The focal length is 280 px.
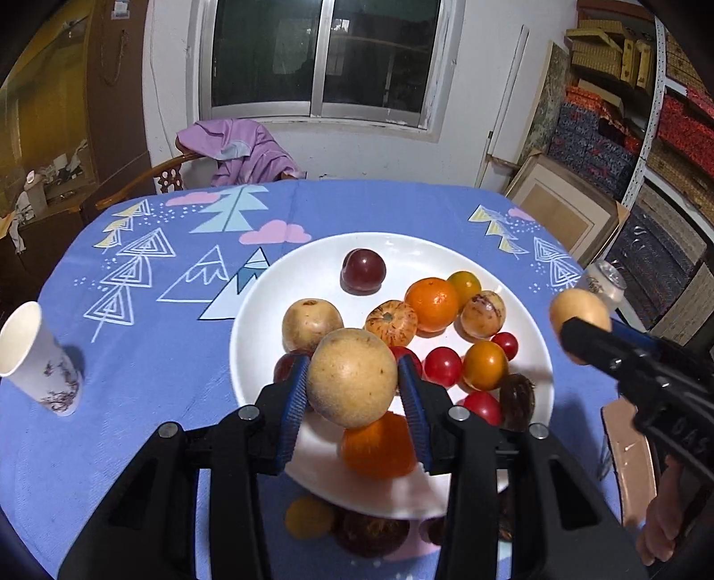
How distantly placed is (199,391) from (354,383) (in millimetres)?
143

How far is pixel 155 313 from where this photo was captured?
0.217m

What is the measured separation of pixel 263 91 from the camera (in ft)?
3.188

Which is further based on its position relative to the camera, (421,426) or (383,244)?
(383,244)

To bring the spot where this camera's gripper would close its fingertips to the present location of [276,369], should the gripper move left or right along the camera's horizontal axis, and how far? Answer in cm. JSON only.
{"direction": "left", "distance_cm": 4.5}

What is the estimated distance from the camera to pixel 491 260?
13.37 inches

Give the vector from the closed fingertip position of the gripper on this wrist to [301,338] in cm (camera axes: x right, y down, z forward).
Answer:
(-3.3, -0.6, 4.6)

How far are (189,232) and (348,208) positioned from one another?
8.83 inches

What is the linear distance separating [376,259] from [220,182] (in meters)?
0.853

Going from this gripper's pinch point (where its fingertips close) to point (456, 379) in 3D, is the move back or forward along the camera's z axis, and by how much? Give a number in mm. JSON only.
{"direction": "forward", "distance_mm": 52}

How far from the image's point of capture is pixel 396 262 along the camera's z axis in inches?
11.14

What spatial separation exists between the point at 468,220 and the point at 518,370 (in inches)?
11.24

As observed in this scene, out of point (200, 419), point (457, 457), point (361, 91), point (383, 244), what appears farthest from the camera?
point (361, 91)

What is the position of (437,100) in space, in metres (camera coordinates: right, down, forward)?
(0.409, -0.940, 1.044)

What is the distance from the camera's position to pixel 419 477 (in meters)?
0.139

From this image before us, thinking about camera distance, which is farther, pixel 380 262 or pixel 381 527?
pixel 380 262

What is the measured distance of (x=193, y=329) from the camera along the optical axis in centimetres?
21.3

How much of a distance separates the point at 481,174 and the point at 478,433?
153.0 centimetres

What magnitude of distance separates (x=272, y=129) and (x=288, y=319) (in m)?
1.143

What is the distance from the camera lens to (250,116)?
103.2cm

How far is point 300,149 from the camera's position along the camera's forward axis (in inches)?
42.73

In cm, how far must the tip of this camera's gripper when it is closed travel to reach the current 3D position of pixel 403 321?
7.8

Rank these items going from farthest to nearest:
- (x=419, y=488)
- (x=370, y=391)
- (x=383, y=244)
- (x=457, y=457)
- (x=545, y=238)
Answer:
(x=545, y=238)
(x=383, y=244)
(x=419, y=488)
(x=370, y=391)
(x=457, y=457)

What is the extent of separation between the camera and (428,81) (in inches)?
39.14

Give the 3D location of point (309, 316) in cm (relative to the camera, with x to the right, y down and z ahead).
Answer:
(-2.9, 1.5, 18.1)

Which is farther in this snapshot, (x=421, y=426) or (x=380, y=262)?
(x=380, y=262)

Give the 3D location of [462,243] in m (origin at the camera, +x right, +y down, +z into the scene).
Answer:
(0.155, -0.072, 0.361)
